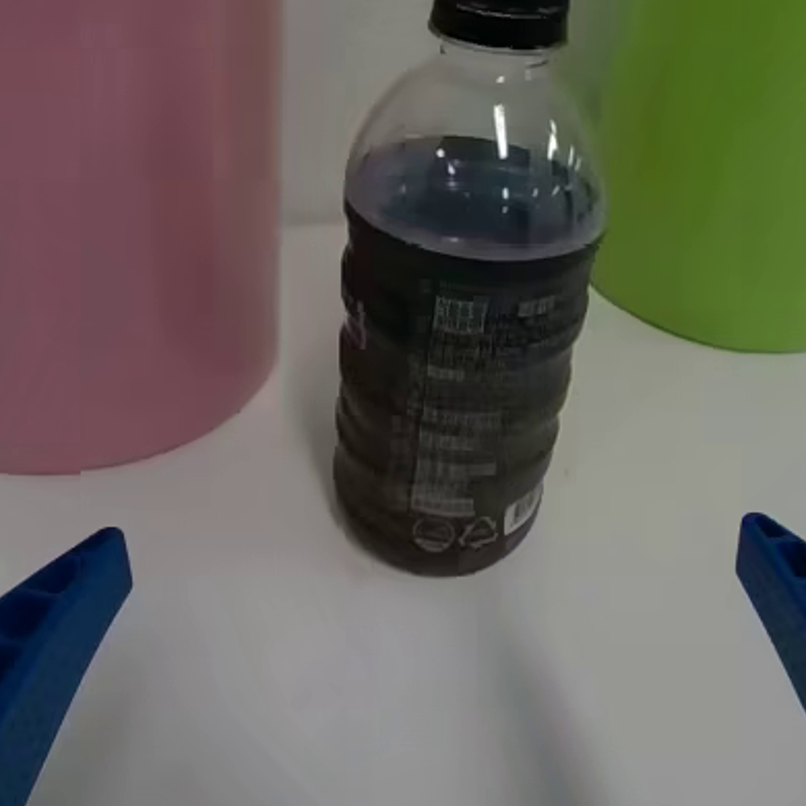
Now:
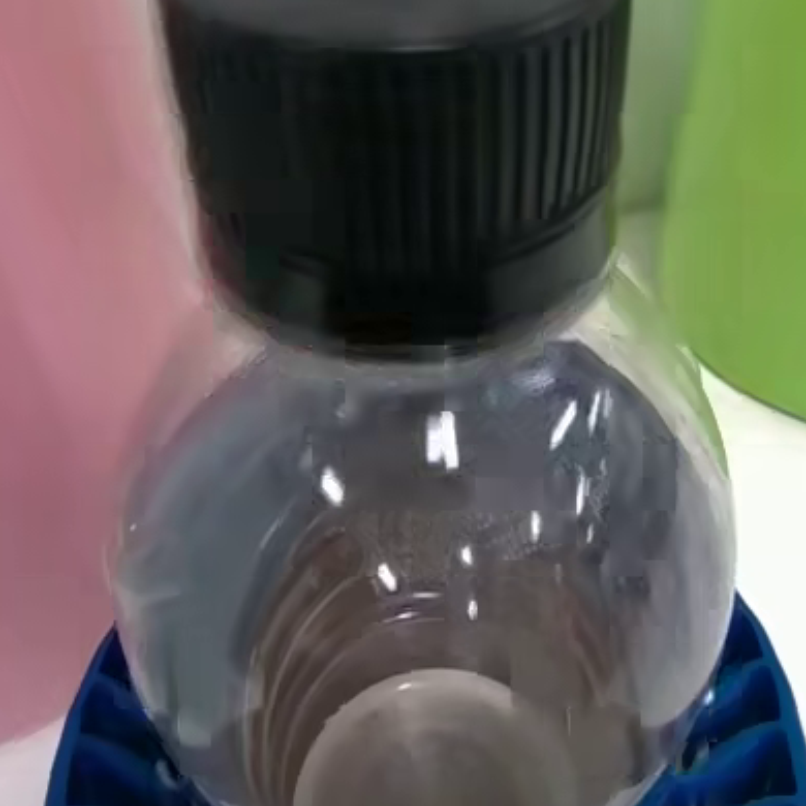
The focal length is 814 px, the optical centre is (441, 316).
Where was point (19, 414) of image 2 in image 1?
[214, 212]
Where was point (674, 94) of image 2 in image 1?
[597, 117]
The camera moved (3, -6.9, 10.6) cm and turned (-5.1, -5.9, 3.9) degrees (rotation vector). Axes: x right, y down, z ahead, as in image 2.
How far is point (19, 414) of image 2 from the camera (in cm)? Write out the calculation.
Match in image 1: (214, 212)
Lens distortion: small
Without the rotation = (214, 212) rotated by (5.1, 5.9, -3.9) degrees = (291, 153)
Parallax in x = 291 − 19 = 272 px
Pixels from centre = 291 − 441 = -150 px
Depth = (focal length × move right − pixels from centre × move ahead) ÷ parallax = (814 × 3 − (-150) × 10.6) ÷ 272 = (2442 − (-1590)) ÷ 272 = 4032 ÷ 272 = 14.8 cm
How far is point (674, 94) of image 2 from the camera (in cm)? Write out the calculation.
Match in image 1: (597, 117)
Lens distortion: small
Without the rotation = (597, 117) rotated by (5.1, 5.9, -3.9) degrees = (674, 18)
Parallax in y = 18 − 94 = -76 px
Pixels from centre = 18 − 316 = -298 px
Depth = (focal length × move down − pixels from centre × move ahead) ÷ parallax = (814 × (-6.9) − (-298) × 10.6) ÷ (-76) = (-5616.6 − (-3158.8)) ÷ (-76) = -2457.8 ÷ (-76) = 32.3 cm
